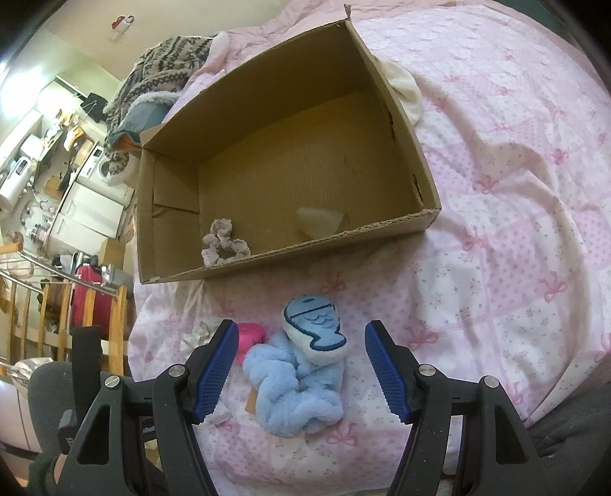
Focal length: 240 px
> how far the surface at 497,271 from the surface at 435,197
9.6 cm
> Can you tell how far the surface at 263,299 is from the camera?
23.5 cm
> Say the depth of the surface at 249,435.
17.0 cm
> What's the length of the vector from the surface at 249,435 to the surface at 150,394?
15.4 cm
> Not the pixel distance, the real one: how far is the surface at 351,416 from the surface at 263,299?
14.1 cm
